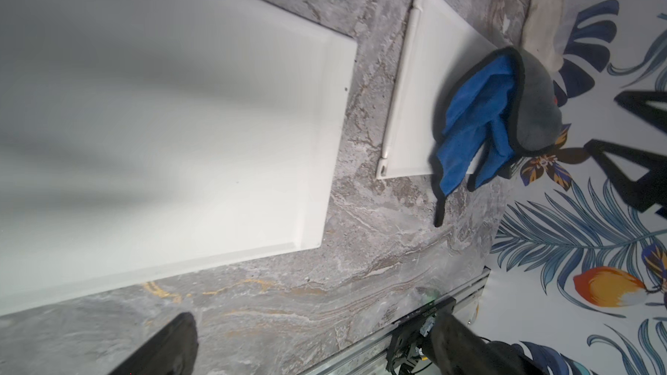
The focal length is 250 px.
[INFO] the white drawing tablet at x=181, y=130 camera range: 13.2 cm
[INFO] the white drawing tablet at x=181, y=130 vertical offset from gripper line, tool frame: up 5.5 cm
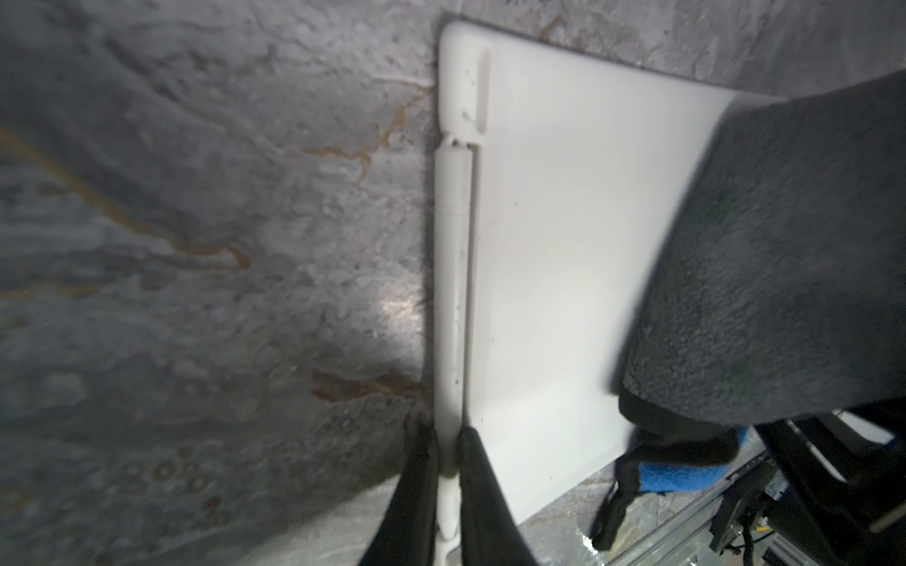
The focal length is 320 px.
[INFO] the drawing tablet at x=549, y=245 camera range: 8.7 cm
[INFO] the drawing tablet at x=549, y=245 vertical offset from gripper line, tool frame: up 5.5 cm
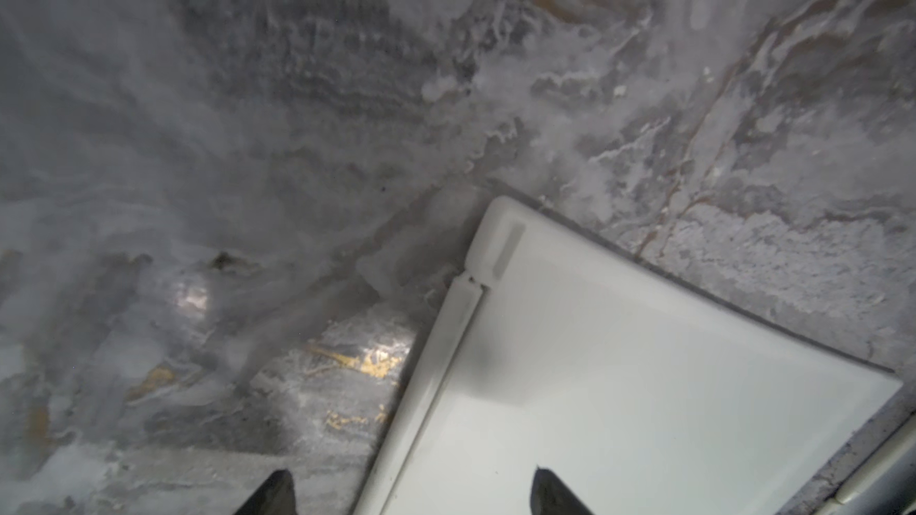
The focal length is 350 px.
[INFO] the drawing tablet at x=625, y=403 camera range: 13.2 cm
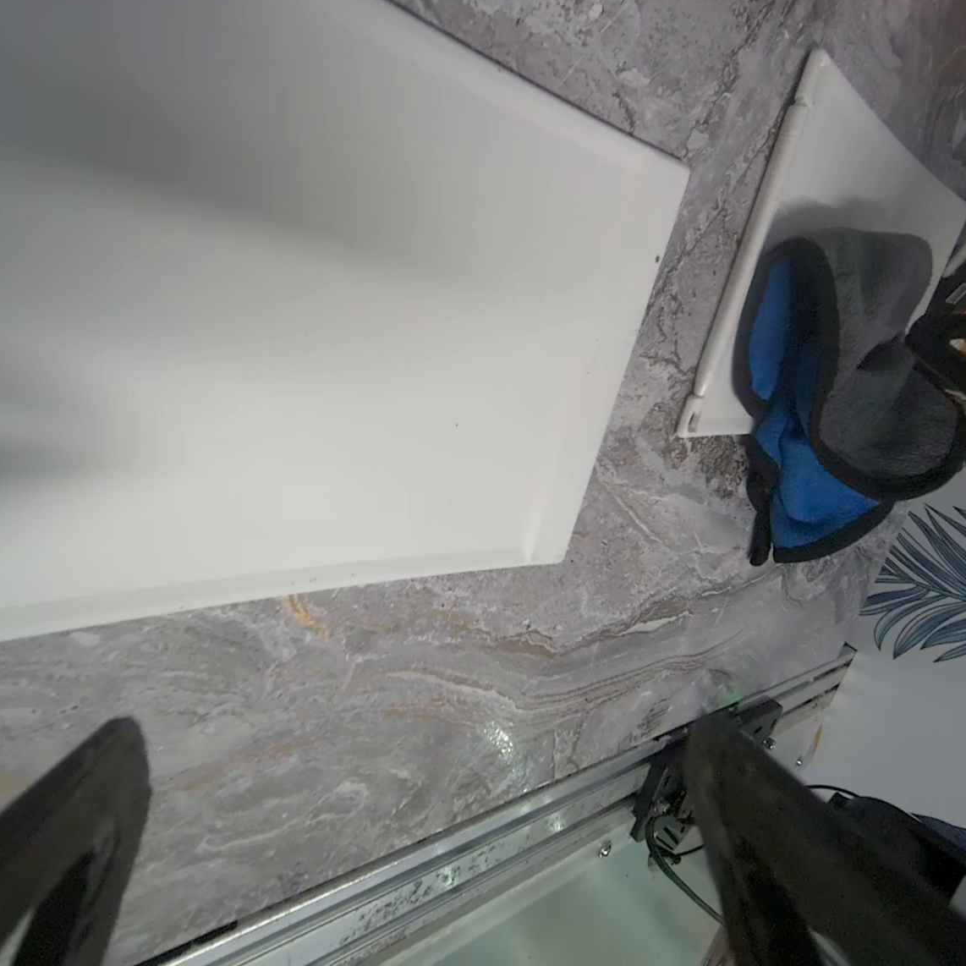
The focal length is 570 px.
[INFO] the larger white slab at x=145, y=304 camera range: 12.8 cm
